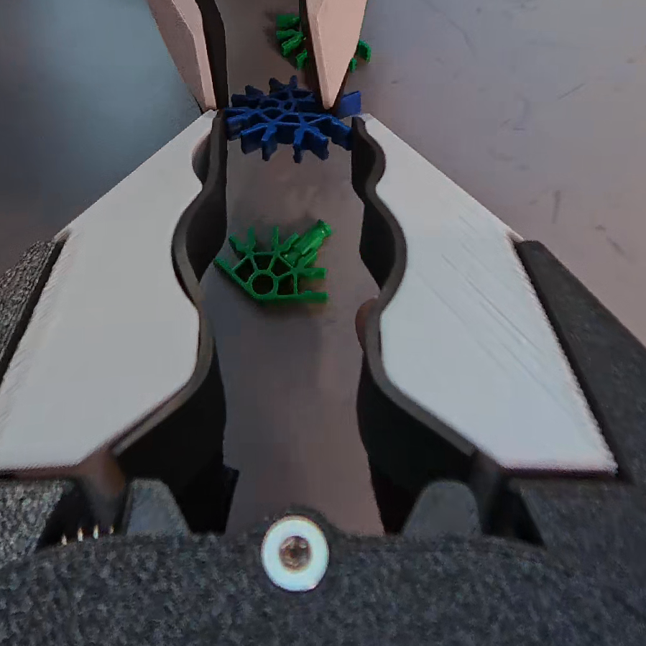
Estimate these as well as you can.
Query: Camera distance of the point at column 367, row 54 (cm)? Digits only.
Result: 19.4
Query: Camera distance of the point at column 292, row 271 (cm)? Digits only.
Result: 17.4
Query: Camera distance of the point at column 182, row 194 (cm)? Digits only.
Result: 10.2
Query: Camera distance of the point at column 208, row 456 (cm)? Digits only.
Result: 8.4
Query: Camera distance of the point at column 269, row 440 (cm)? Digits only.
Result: 17.0
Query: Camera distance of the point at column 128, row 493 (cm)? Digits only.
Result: 6.5
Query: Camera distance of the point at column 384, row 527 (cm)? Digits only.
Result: 16.6
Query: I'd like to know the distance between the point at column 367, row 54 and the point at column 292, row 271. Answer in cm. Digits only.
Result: 8.7
